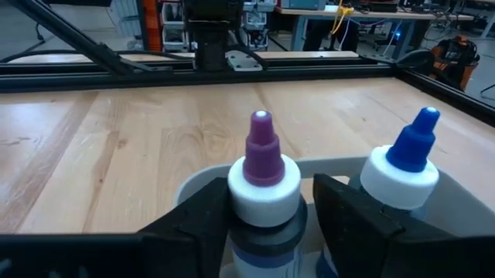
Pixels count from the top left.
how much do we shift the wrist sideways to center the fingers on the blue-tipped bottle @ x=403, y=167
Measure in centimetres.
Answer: Right 5.2cm
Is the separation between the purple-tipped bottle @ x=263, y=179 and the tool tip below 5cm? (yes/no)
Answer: Yes
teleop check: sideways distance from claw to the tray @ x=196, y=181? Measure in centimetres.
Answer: Left 3.5cm
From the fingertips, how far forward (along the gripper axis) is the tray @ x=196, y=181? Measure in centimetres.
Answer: About 0.8cm
